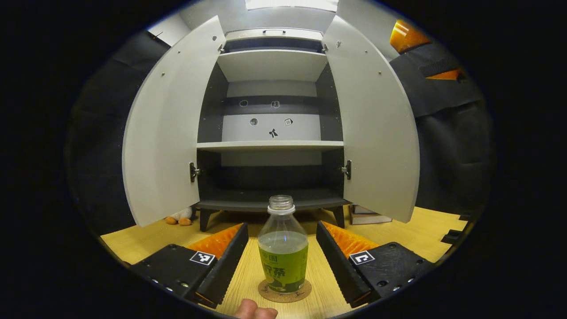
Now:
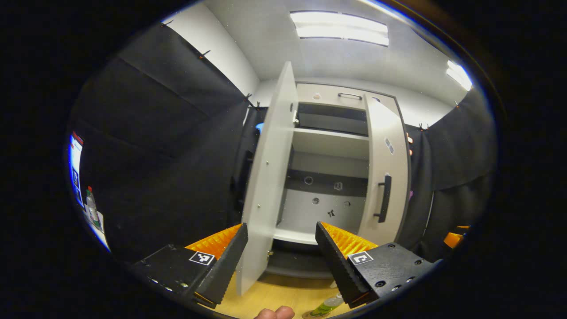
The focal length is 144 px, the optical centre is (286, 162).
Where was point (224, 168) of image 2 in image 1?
hidden
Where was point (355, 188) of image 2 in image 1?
[294, 105]
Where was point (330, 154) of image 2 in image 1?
[263, 78]
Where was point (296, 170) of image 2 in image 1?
[231, 97]
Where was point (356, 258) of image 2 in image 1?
on the gripper
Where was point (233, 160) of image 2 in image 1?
hidden
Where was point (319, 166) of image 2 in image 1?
[253, 90]
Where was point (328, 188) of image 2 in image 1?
[265, 108]
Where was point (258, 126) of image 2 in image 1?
hidden
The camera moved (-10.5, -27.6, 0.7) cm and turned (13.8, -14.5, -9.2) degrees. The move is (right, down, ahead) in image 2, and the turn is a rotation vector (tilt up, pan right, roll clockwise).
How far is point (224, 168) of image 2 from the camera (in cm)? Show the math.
Match in image 1: hidden, so can't triangulate
Depth ≈ 102.9 cm
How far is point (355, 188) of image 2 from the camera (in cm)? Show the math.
Match in image 1: (294, 105)
Lens distortion: too large to triangulate
Depth ≈ 64.8 cm
